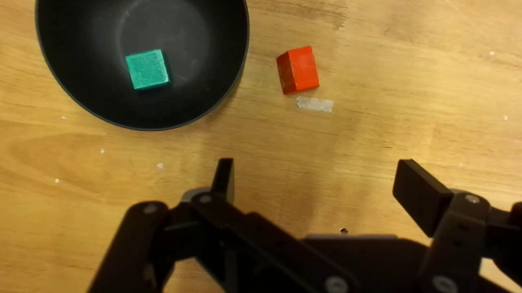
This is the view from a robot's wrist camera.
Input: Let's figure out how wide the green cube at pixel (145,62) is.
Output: 3.6 centimeters
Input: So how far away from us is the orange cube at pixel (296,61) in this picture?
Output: 30.4 centimeters
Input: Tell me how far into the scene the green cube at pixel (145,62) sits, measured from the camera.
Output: 29.8 centimeters
